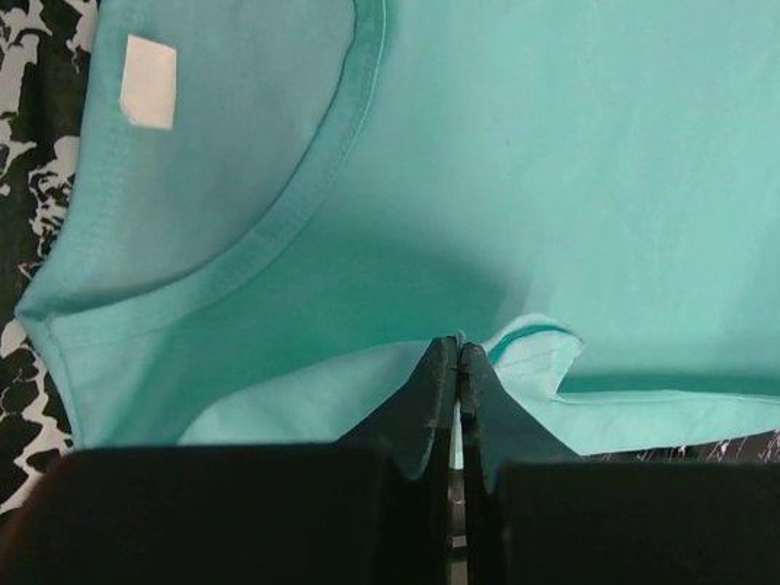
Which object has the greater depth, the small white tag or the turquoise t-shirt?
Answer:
The turquoise t-shirt
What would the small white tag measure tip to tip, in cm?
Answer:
About 2.8 cm
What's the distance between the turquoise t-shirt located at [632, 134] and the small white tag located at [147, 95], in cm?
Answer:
About 23.2 cm
